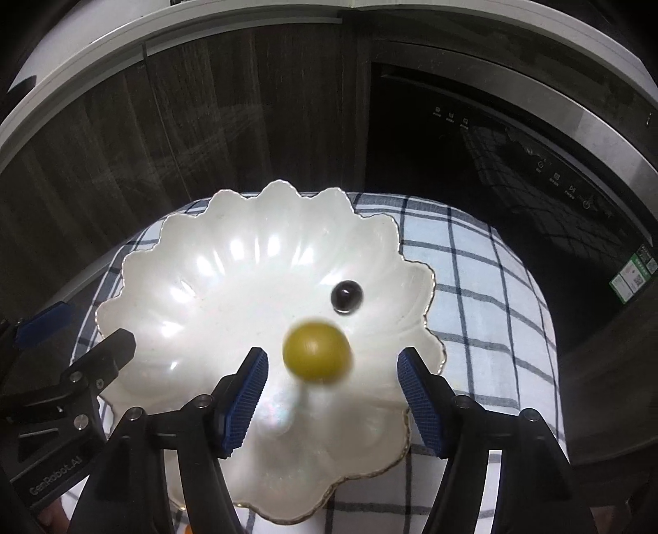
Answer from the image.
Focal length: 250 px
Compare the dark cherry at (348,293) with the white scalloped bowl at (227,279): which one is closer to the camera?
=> dark cherry
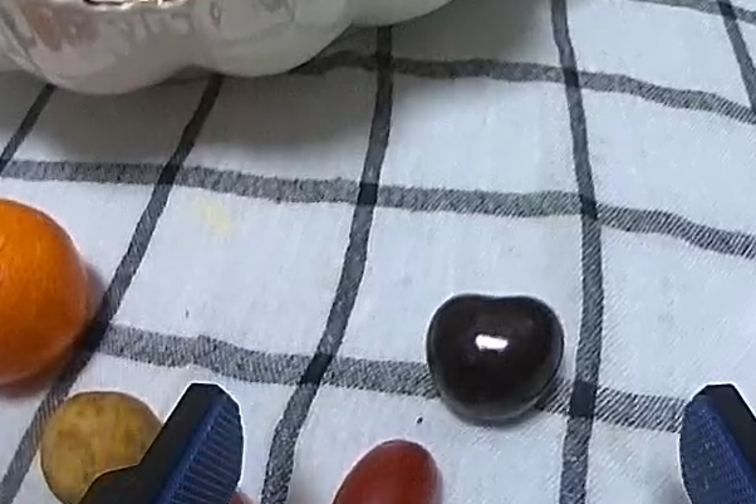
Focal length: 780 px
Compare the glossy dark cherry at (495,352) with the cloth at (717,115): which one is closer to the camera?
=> glossy dark cherry
